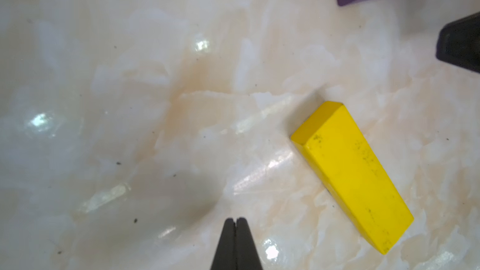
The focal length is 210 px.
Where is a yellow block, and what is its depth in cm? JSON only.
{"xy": [328, 139], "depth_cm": 10.5}
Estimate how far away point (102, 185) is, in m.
0.10
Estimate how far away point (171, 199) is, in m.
0.10
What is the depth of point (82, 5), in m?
0.09
